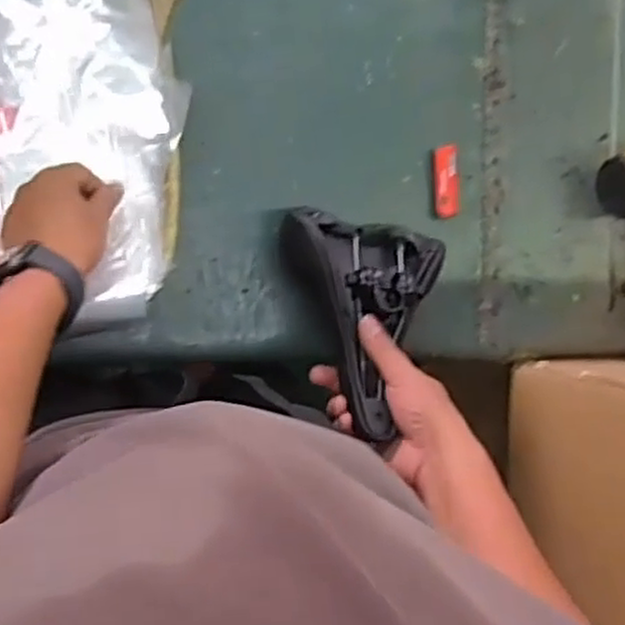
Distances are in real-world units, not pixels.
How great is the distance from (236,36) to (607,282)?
1.601 feet

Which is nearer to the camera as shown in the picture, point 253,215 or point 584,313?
point 253,215

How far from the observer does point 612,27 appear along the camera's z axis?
0.873m

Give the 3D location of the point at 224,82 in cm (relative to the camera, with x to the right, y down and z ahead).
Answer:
(-9.4, -23.6, 79.5)

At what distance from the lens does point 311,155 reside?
82.8 centimetres

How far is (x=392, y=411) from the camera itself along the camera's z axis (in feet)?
2.171

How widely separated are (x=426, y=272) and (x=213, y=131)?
10.33 inches

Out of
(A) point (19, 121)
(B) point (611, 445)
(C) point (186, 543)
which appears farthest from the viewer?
(B) point (611, 445)

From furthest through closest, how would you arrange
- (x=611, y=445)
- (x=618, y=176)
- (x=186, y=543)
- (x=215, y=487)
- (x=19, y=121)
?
(x=618, y=176)
(x=611, y=445)
(x=19, y=121)
(x=215, y=487)
(x=186, y=543)

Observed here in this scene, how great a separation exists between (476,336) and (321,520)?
0.563 metres

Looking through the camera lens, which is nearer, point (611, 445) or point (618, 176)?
point (611, 445)

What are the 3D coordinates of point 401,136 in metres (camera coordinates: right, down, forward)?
(0.091, -0.186, 0.840)

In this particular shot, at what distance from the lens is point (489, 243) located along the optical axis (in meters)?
0.872

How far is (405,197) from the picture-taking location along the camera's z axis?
845 millimetres

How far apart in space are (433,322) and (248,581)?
603 mm

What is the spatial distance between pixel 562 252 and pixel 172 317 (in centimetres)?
43.9

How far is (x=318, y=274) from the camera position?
717 millimetres

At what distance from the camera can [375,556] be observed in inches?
13.04

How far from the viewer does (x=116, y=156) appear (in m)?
0.682

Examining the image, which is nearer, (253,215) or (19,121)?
(19,121)

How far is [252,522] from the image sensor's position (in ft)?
1.104

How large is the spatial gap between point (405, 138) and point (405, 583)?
0.600 meters

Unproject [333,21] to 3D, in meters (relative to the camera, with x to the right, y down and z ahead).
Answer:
(0.019, -0.302, 0.817)
